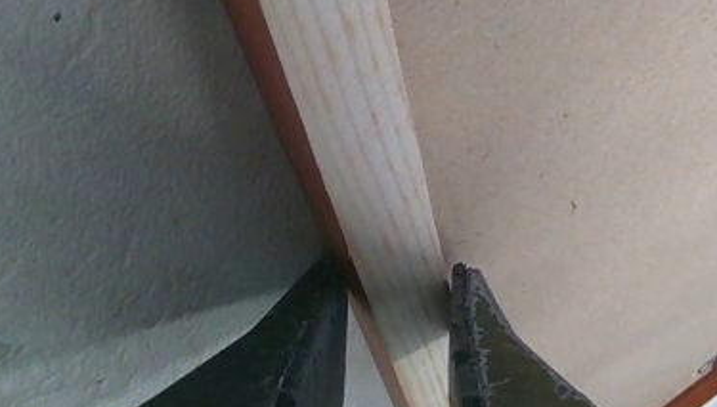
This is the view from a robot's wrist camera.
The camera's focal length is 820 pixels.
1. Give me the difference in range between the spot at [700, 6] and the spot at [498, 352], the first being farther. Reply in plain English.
The depth gap between the spot at [498, 352] and the farther spot at [700, 6] is 38 millimeters.
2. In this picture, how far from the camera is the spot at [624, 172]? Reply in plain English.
From the lens, the spot at [624, 172] is about 169 millimeters away.
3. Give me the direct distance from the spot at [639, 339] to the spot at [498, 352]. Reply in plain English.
A string stretched from the spot at [639, 339] to the spot at [498, 352] would measure 176 millimeters.
